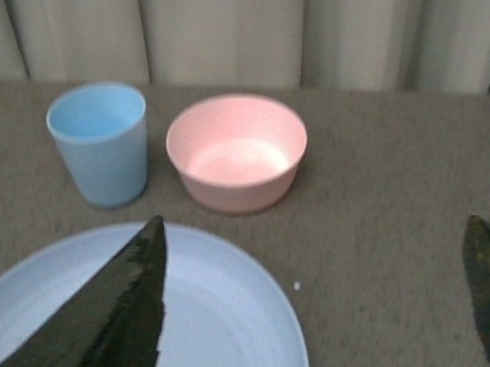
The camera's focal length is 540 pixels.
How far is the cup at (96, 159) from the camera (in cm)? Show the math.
Real span: about 10.3 cm
Edge pixels: (95, 83), (98, 206)
Span in pixels = sqrt((98 - 95)^2 + (206 - 83)^2) = 123 px
Depth = focal length * real span / span in pixels = 540 * 10.3 / 123 = 45.2 cm
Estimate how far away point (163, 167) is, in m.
0.497
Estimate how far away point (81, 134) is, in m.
0.453
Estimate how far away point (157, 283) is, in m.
0.087
